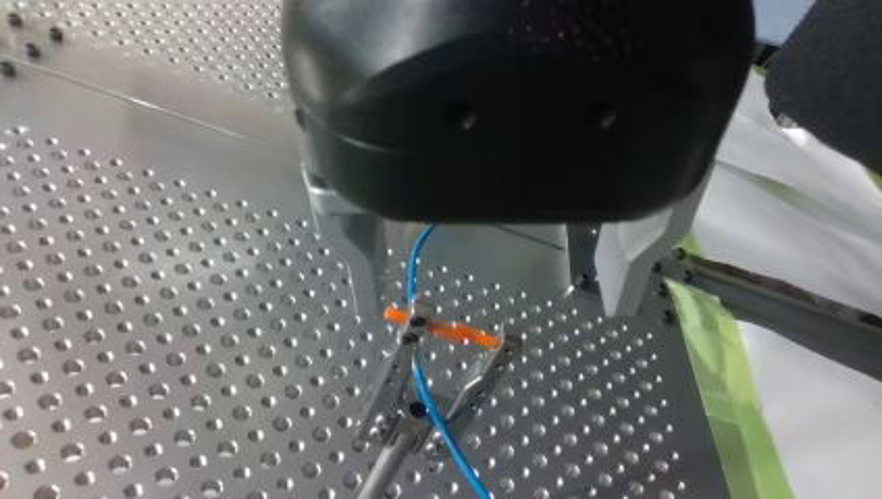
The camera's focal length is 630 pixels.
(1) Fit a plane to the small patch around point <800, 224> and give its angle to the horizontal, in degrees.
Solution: 2°
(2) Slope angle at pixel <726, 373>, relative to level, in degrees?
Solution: 5°
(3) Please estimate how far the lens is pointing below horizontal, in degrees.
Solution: 39°
